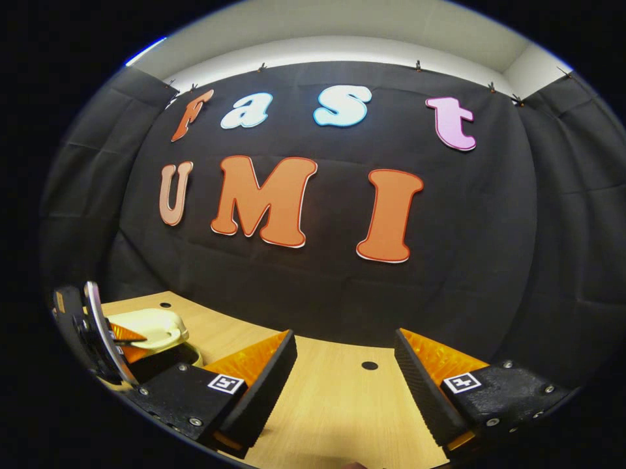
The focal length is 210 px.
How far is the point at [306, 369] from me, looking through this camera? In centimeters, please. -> 47.7
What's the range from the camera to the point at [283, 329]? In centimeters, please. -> 68.0
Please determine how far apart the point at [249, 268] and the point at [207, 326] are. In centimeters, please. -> 31.5
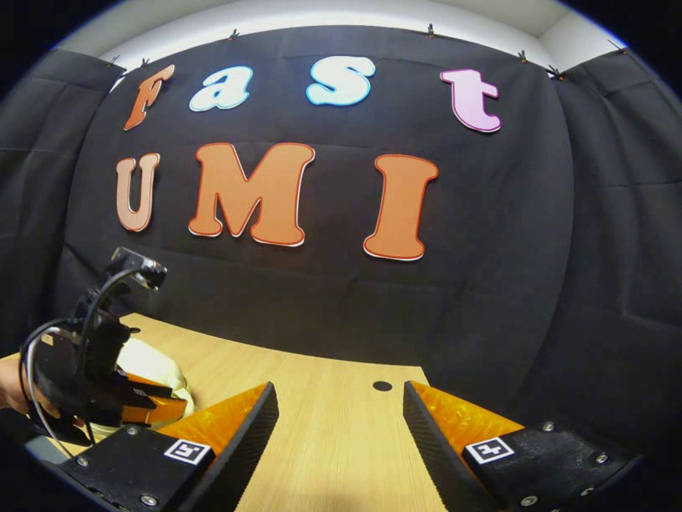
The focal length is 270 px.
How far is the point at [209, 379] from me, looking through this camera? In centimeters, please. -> 54.2
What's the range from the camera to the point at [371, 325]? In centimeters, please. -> 72.0
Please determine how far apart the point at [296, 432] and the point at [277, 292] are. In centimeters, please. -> 42.5
